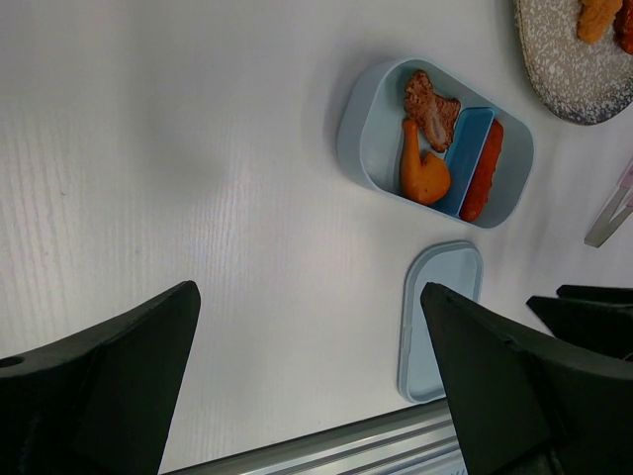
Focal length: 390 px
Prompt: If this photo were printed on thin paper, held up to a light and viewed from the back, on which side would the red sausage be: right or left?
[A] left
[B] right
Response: [A]

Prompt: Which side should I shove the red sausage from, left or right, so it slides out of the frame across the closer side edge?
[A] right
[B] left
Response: [B]

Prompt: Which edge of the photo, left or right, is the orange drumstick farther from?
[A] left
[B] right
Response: [A]

